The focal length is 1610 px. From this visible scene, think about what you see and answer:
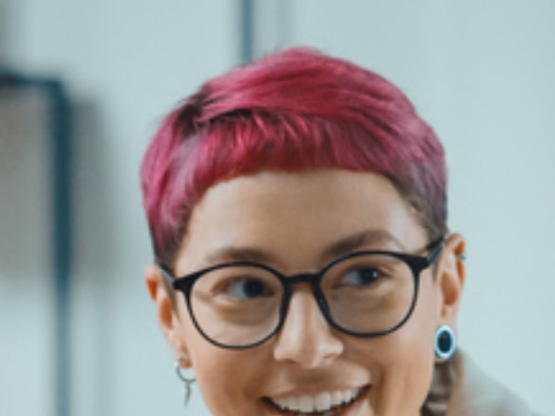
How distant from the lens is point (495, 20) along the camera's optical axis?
116cm

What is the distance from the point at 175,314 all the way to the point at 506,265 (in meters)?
0.23

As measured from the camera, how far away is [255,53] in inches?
48.0

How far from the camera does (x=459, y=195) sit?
1.11 metres

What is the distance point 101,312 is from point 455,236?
28 cm

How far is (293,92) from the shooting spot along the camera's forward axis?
41.7 inches

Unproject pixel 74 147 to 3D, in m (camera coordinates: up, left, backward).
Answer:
(0.05, 0.15, -1.21)

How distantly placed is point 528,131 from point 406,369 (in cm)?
20

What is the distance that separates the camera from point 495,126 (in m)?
1.14

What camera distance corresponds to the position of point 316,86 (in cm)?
106

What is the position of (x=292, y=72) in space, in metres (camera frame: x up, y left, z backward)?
(0.09, -0.01, -1.08)

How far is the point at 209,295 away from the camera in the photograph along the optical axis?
1.05 metres

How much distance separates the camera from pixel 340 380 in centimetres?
104

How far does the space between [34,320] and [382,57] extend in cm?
33

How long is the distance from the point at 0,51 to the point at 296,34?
0.22 meters

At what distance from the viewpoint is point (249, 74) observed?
1.09 metres

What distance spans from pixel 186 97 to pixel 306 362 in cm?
23

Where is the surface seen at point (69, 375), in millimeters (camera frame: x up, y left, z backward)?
(-128, 159, -1213)
